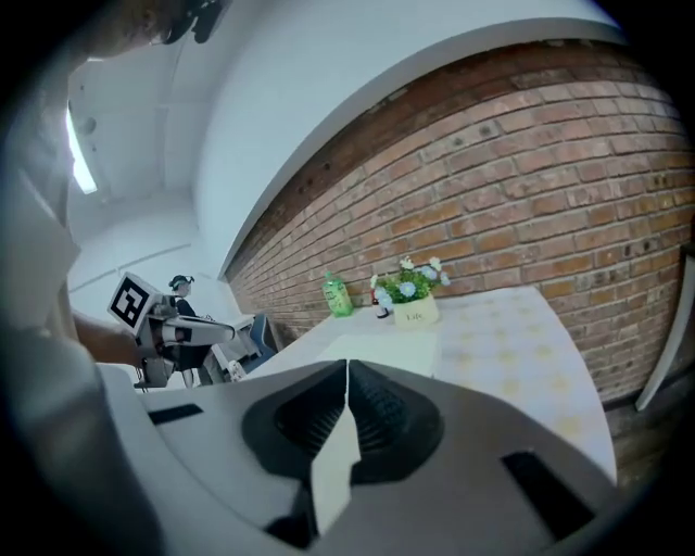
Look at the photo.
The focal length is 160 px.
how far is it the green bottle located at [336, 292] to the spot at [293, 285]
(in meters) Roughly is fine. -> 0.46 m
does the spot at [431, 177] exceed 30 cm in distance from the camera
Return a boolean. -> True
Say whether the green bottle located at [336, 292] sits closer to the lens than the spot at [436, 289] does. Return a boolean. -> False
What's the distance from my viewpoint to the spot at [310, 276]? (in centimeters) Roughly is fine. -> 89 cm
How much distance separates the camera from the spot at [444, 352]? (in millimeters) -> 291 mm
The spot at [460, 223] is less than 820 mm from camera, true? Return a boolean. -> True
